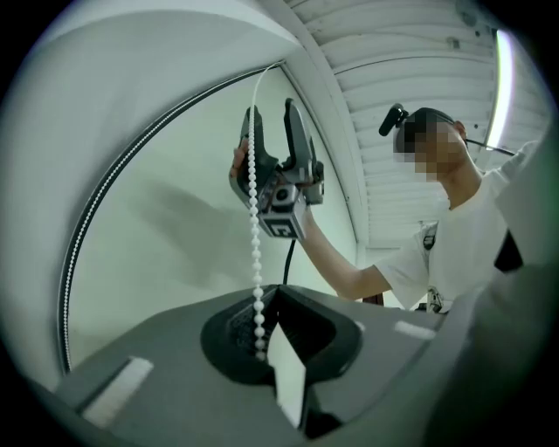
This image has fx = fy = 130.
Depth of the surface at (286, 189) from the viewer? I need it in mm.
178 mm

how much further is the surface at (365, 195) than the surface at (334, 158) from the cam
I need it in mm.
626 mm

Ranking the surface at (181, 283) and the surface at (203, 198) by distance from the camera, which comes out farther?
The surface at (203, 198)

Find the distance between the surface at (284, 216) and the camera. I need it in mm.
173 mm

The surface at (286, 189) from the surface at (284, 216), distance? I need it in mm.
38 mm

